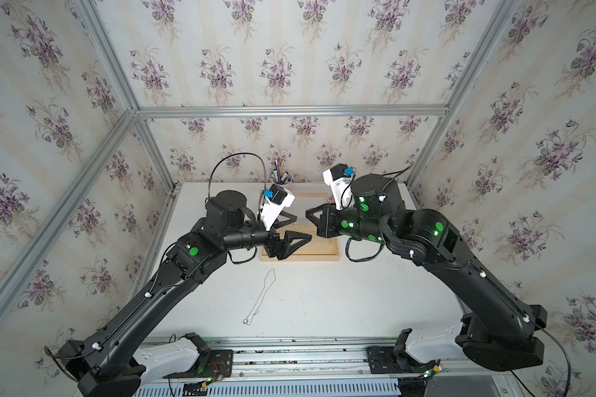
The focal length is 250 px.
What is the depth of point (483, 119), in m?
0.836
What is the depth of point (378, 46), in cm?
83.4
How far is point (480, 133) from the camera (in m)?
0.855
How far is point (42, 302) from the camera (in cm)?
60.5
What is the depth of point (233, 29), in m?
0.788
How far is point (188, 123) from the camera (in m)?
1.017
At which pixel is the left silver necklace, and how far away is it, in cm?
(270, 278), 92.3 cm
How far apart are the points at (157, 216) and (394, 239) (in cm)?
106.4
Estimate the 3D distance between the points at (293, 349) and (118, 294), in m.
0.622
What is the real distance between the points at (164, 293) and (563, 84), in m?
1.002
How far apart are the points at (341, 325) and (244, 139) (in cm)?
81.4
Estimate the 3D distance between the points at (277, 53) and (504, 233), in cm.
92.7
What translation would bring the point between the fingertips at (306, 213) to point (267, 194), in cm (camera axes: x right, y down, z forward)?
-8.5, -4.0, -9.4
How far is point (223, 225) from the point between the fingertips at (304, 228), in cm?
20.7
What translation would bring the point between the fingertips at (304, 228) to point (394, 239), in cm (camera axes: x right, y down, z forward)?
12.8, 0.1, -19.0
